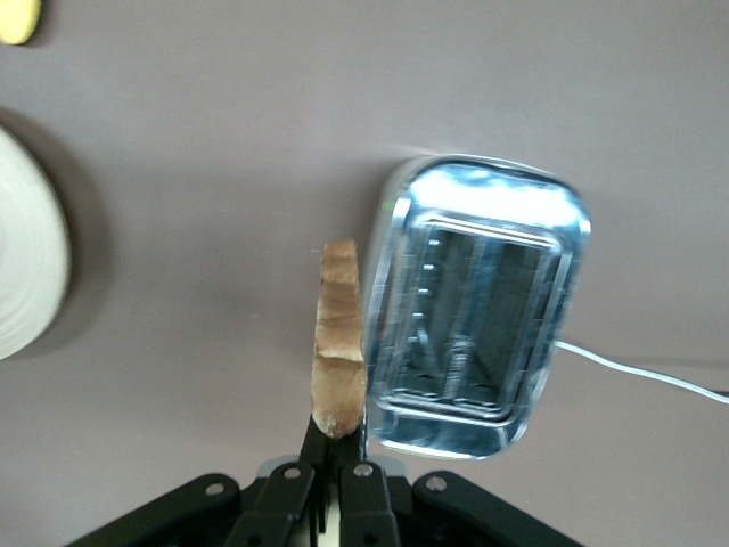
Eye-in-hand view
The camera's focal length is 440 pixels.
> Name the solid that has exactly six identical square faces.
A cube
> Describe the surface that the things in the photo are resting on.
A plain grey surface
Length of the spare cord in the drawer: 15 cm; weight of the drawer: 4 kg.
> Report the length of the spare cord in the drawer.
The spare cord in the drawer is 15 cm long.
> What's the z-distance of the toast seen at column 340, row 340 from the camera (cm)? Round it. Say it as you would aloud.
seventeen centimetres
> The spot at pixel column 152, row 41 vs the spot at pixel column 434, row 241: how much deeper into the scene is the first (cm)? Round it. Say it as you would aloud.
twelve centimetres
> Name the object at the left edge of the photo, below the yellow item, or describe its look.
A round white object, partly in view
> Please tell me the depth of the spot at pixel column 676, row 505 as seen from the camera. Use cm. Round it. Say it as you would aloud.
sixty-one centimetres
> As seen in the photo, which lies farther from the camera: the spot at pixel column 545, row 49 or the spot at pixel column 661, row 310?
the spot at pixel column 661, row 310
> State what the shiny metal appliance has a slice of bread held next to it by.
A black gripper is holding the slice of bread next to the shiny metal appliance.
